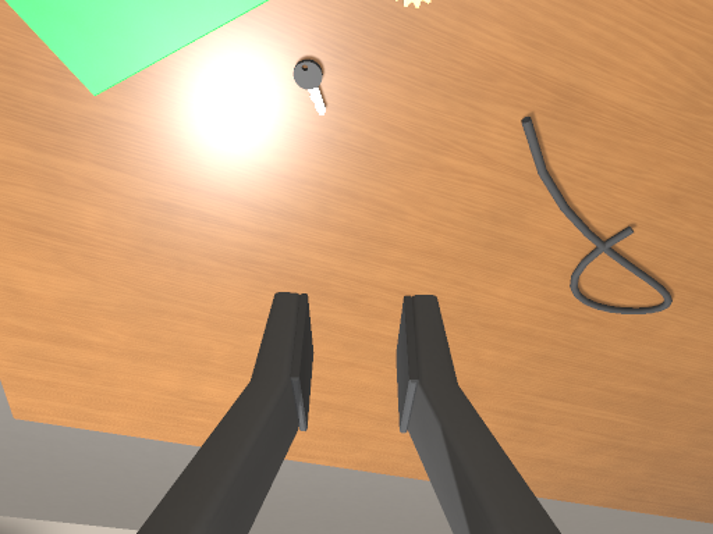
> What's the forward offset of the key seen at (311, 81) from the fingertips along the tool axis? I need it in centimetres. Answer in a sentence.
Projected onto the approach axis, the distance from the fingertips to the key seen at (311, 81) comes to 22.8cm.
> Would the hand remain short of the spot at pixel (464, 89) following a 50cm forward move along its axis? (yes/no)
no
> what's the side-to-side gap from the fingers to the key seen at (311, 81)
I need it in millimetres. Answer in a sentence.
Laterally, the key seen at (311, 81) lies away from the gripper tips by 31mm to the left.
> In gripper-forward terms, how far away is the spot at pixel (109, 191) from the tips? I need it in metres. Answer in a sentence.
Counting only the direction the gripper points, the spot at pixel (109, 191) is ahead of the jaw tips by 0.231m.
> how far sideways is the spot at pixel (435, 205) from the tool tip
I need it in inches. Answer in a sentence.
The lateral offset of the spot at pixel (435, 205) from the gripper fingertips is 2.4in to the right.
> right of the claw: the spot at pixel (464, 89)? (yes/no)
yes
